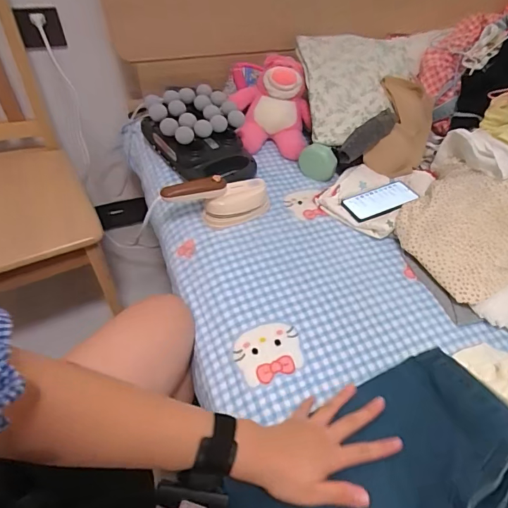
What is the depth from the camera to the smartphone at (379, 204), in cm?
87.3
